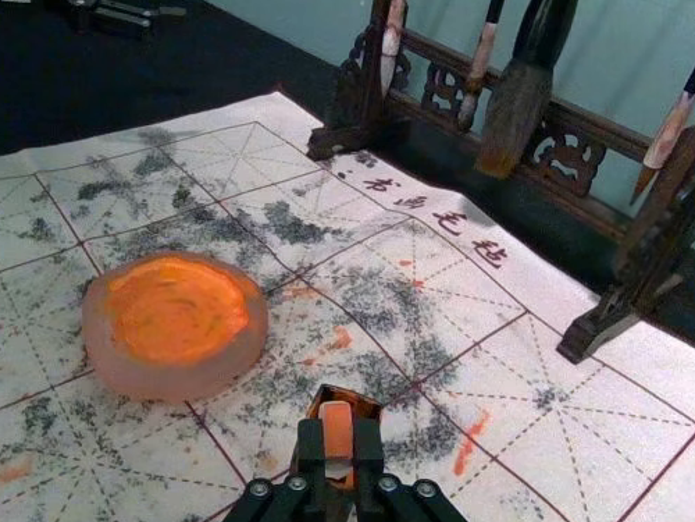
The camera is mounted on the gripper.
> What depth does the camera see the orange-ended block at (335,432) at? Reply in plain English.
The orange-ended block at (335,432) lies at roughly 15.5 cm from the camera.
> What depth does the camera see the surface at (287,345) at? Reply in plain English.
The surface at (287,345) lies at roughly 28.8 cm from the camera.
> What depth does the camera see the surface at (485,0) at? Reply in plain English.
The surface at (485,0) lies at roughly 47.6 cm from the camera.
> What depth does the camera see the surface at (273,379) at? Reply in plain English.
The surface at (273,379) lies at roughly 27.0 cm from the camera.
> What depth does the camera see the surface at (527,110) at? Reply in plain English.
The surface at (527,110) lies at roughly 31.2 cm from the camera.
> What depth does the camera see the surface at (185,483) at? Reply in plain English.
The surface at (185,483) lies at roughly 22.4 cm from the camera.
